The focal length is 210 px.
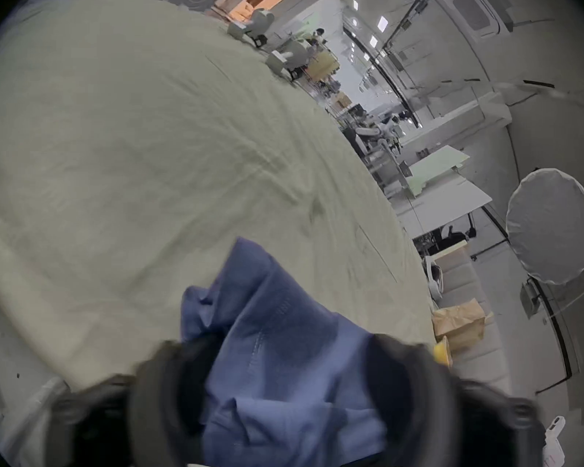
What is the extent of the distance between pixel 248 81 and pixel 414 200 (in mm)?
4053

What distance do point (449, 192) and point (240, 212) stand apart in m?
3.959

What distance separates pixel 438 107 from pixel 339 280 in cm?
787.3

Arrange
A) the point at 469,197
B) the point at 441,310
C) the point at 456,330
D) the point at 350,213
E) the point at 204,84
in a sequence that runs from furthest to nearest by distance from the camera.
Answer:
the point at 469,197, the point at 441,310, the point at 456,330, the point at 350,213, the point at 204,84

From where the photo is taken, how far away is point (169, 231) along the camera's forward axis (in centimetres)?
11.1

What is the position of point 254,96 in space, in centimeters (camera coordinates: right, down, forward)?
(-6.7, -24.0, 30.9)

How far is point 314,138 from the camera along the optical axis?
456 mm

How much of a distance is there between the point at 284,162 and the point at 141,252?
216 millimetres

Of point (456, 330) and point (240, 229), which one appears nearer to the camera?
point (240, 229)

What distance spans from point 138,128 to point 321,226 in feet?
0.727

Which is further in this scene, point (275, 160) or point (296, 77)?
point (296, 77)

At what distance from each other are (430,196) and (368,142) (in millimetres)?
1698

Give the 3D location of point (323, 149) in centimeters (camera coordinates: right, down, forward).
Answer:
(7.2, -20.0, 46.1)

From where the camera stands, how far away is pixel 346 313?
0.212 metres

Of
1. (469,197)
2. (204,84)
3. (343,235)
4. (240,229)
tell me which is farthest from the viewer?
(469,197)

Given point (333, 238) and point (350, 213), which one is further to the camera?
point (350, 213)

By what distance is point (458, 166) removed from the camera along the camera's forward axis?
3.282 meters

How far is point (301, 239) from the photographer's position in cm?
21.1

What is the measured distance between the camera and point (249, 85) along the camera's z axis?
1.053 feet

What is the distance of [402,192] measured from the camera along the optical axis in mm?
4133

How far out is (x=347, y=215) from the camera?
0.364m

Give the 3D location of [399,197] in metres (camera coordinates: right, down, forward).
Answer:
(2.297, -0.798, 4.035)

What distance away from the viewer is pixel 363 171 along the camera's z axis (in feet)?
2.720
